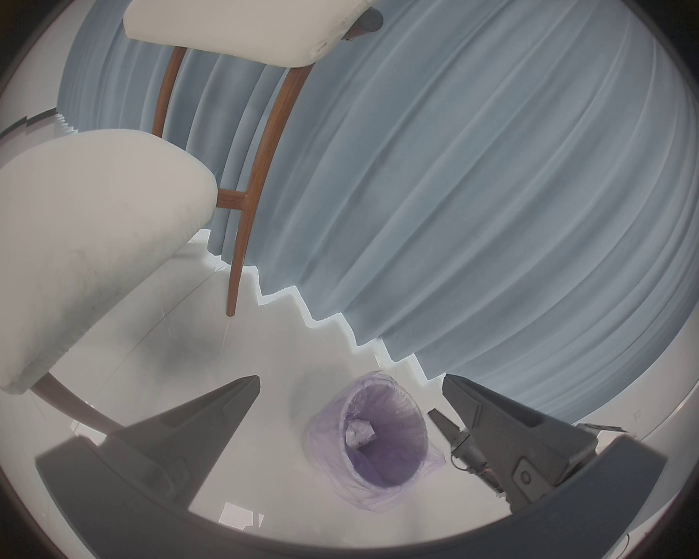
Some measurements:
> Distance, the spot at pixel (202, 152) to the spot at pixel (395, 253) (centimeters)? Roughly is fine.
67cm.
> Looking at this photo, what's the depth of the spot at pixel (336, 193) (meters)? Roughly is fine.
0.49m.
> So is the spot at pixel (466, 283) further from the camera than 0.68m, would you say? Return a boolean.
False
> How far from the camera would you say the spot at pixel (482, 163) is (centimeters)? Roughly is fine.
39cm.
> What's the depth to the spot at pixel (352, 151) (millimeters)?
404mm.
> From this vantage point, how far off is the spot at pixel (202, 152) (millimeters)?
441mm.
